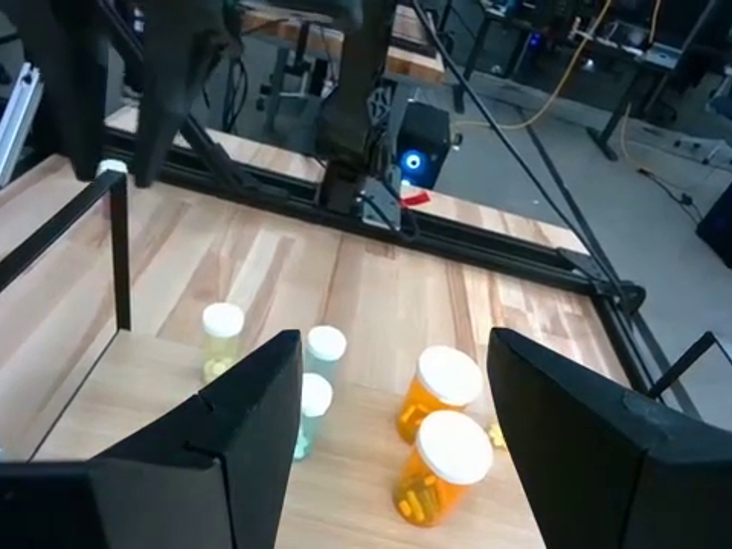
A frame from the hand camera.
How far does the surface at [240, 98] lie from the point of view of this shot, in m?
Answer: 1.59 m.
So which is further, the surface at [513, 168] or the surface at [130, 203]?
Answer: The surface at [513, 168].
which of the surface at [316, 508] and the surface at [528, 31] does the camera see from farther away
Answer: The surface at [528, 31].
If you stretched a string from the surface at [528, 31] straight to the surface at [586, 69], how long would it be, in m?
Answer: 0.71 m.
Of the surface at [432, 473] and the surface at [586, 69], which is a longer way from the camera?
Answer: The surface at [586, 69].
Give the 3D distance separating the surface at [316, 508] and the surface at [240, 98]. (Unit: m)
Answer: 1.52 m.
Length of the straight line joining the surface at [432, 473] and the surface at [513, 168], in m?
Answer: 3.12 m.
